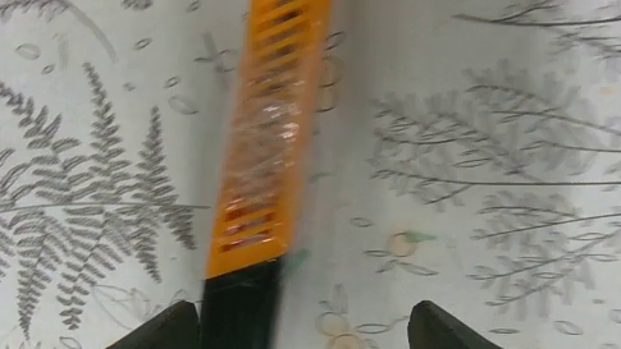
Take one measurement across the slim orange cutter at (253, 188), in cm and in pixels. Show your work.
Physical span ≈ 2.4 cm
Endpoints: (221, 183), (299, 196)
Span in the image = √((299 − 221)² + (196 − 183)²) = 79 px
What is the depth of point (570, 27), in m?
0.150
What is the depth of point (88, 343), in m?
0.215
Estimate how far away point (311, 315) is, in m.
0.190
